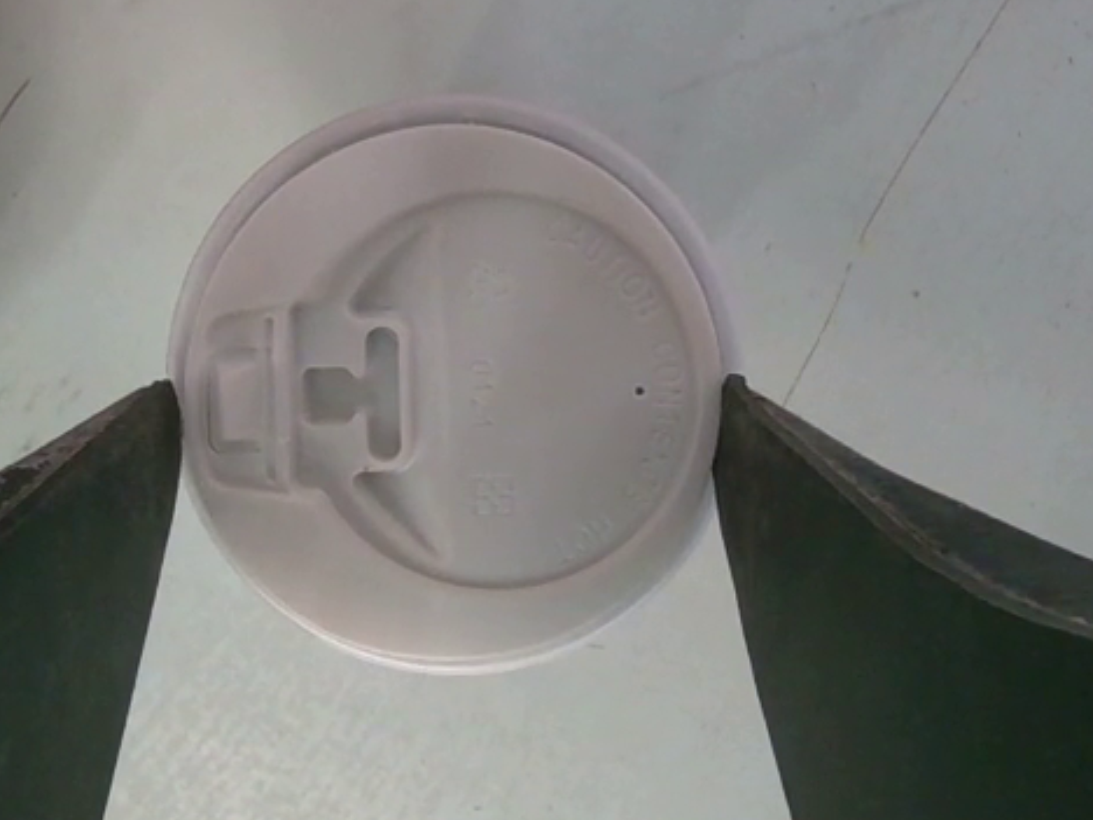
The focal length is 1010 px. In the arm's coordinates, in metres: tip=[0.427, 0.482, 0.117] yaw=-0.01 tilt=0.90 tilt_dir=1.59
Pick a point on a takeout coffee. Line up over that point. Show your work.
Takeout coffee: pixel (456, 346)
Going straight down, the gripper lands at: (444, 408)
Gap right in the image ~ 0.002 m
Gap up in the image ~ 0.010 m
Image right, in the arm's axes = (cos(yaw), sin(yaw)) = (cos(-0.01), sin(-0.01)) = (1.000, -0.010)
Image up, in the arm's axes = (-sin(yaw), cos(yaw)) = (0.010, 1.000)
Move = gap right * image right + gap up * image up = 0.002 * (1.000, -0.010) + 0.010 * (0.010, 1.000) = (0.002, 0.010) m
Goal = tip + move = (0.427, 0.482) + (0.002, 0.010) = (0.429, 0.492) m
Length of the move = sqrt(0.002**2 + 0.010**2) = 0.010 m
Lined up to begin with (within 0.02 m)? 0.010 < 0.02, so yes
